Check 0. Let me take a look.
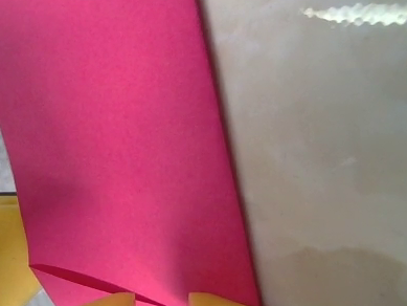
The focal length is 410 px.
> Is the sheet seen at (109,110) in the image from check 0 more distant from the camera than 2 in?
yep
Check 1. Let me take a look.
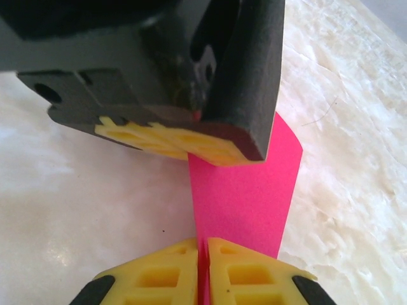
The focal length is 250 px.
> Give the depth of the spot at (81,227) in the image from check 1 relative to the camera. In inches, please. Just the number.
4.3
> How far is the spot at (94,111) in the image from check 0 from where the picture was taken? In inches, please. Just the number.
4.0
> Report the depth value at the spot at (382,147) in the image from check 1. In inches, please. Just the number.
9.8
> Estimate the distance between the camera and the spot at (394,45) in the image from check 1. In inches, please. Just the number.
16.0
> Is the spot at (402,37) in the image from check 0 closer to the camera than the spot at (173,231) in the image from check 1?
yep
